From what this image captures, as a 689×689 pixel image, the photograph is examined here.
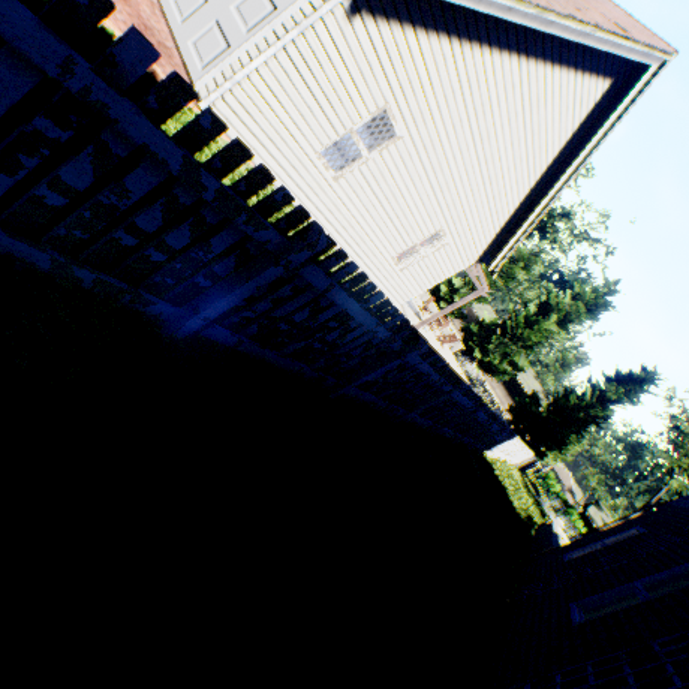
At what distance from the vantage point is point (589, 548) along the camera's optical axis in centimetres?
1102

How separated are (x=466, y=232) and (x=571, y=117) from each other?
374 cm

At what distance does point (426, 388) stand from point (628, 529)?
6.93 meters

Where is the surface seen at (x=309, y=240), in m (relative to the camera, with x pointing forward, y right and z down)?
(2.70, -0.21, -0.61)

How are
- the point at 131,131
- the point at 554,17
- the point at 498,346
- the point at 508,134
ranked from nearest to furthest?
the point at 131,131 < the point at 554,17 < the point at 508,134 < the point at 498,346

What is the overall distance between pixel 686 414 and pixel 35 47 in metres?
62.6

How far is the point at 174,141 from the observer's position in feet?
6.00

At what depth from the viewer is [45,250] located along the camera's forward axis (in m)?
2.03

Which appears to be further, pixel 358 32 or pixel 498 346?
pixel 498 346

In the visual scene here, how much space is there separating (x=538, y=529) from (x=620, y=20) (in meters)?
17.1

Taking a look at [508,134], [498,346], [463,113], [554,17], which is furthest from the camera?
[498,346]

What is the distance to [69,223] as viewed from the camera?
1.98 meters

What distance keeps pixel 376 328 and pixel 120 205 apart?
8.81 ft

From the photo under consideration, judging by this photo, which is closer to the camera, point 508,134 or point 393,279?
point 508,134

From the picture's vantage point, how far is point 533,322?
4090 cm

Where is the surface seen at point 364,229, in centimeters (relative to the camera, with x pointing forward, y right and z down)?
(1150, 45, -283)

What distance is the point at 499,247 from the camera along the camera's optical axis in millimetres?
15003

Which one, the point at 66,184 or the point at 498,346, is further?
the point at 498,346

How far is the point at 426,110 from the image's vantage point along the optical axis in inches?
350

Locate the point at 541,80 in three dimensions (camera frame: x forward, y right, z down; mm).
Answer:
(9485, 3843, -5268)

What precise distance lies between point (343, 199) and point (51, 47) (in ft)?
30.1

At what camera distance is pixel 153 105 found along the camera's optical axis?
1677 millimetres

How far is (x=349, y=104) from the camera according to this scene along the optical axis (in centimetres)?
800
